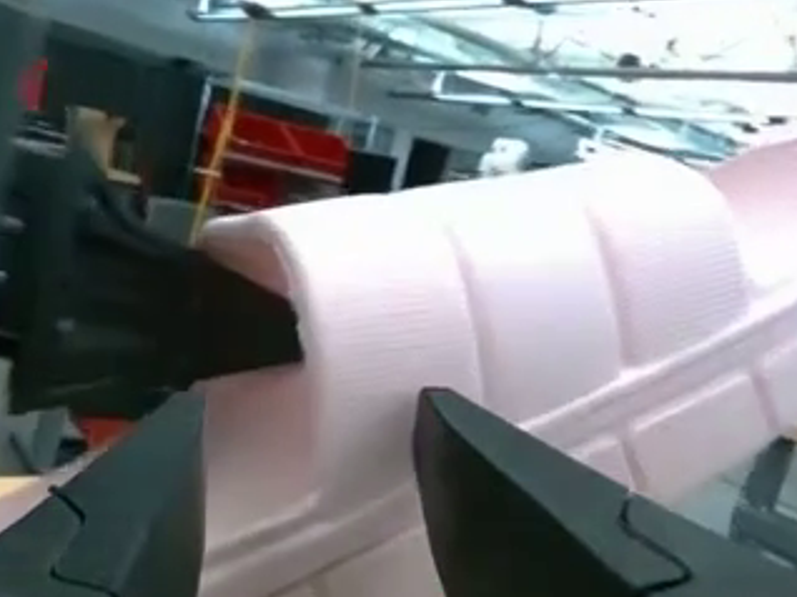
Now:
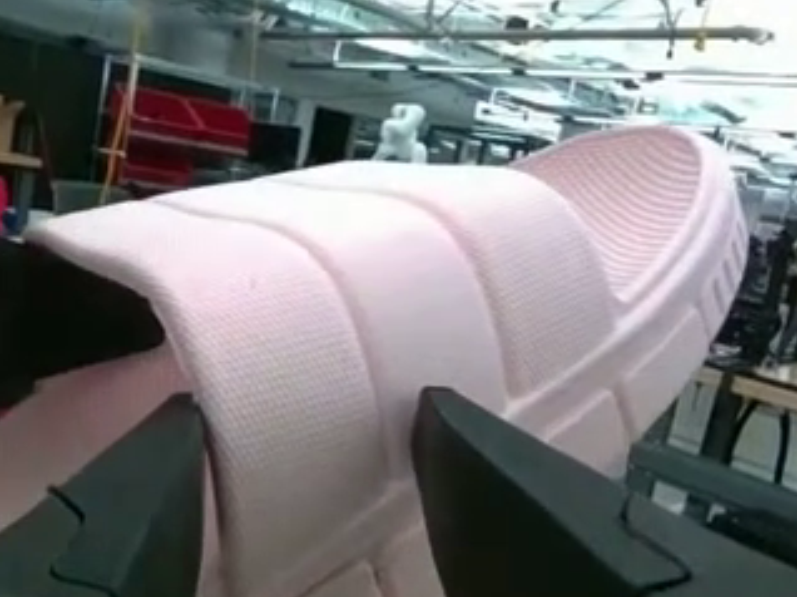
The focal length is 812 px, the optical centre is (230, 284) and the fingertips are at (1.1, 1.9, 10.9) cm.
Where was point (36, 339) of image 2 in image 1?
[201, 338]
